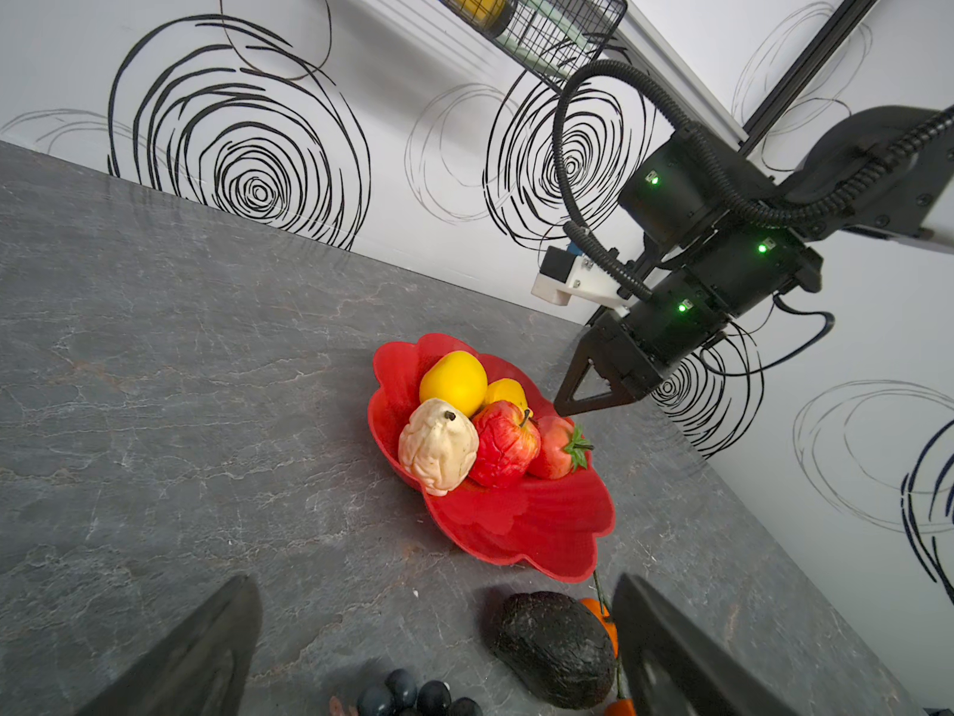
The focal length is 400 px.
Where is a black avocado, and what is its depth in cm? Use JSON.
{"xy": [551, 642], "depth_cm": 24.8}
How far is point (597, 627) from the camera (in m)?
0.261
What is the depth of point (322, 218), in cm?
60.9
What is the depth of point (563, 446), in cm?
38.4
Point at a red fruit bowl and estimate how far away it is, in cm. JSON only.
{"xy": [539, 520], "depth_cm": 37.7}
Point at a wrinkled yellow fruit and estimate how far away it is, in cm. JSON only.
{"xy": [455, 379], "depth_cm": 37.9}
